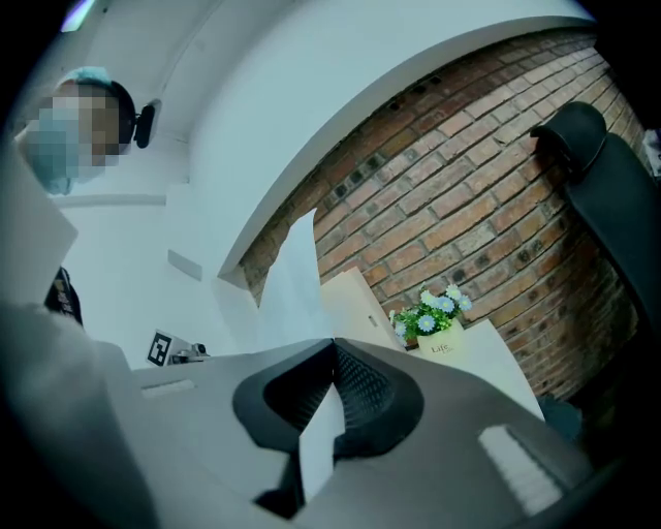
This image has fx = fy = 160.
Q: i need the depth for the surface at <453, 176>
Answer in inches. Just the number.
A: 12.9
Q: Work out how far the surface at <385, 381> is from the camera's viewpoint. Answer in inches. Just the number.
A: 2.5
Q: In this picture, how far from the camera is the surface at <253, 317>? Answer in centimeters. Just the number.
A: 77.9
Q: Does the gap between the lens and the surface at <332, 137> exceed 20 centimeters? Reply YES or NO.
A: YES.
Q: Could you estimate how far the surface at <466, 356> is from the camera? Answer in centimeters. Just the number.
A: 25.7
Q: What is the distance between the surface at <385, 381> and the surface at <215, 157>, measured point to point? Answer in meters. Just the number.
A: 0.846
